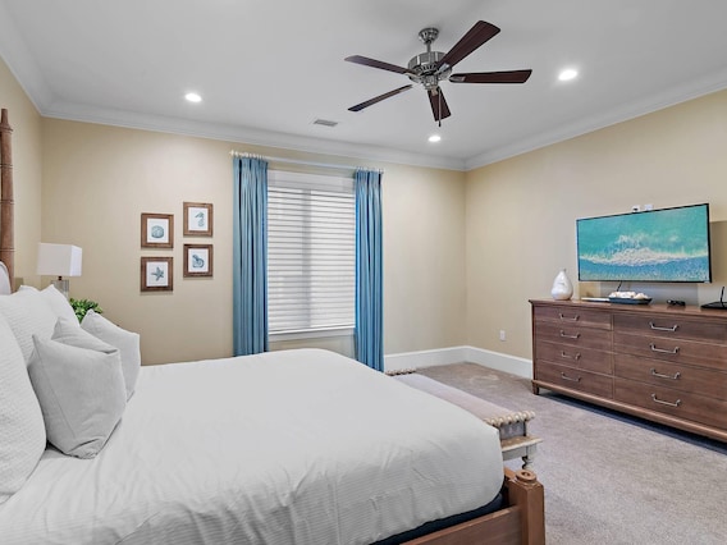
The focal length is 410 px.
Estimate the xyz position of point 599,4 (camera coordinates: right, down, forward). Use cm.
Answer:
(135, -154, 238)

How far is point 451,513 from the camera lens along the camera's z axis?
146 centimetres

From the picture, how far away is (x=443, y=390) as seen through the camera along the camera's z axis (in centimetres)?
257

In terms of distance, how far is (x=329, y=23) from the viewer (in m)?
2.49

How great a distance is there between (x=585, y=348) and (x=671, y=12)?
2577 millimetres

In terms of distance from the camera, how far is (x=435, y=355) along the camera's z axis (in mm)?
5476

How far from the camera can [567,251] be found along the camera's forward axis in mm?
4441

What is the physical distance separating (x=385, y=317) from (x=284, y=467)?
3929 millimetres

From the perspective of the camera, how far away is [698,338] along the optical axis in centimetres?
300

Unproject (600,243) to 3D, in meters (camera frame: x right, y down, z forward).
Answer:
(2.28, -0.28, 4.00)

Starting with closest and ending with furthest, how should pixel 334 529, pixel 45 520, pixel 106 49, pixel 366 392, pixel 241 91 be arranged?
pixel 45 520 → pixel 334 529 → pixel 366 392 → pixel 106 49 → pixel 241 91

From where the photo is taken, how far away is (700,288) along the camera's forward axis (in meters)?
3.44

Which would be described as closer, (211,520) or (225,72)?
(211,520)

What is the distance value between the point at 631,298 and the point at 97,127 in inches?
197

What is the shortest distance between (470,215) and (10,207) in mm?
4939

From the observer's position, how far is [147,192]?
12.7 ft

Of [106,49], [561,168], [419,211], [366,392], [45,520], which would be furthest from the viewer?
[419,211]

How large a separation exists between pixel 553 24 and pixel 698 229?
2.05m

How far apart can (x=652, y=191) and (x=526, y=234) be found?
4.49 feet

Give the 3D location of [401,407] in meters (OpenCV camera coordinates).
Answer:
(0.16, 0.59, 1.77)

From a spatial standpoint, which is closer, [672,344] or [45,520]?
[45,520]

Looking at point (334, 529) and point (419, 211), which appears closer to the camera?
point (334, 529)

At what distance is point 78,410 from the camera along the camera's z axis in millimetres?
1338
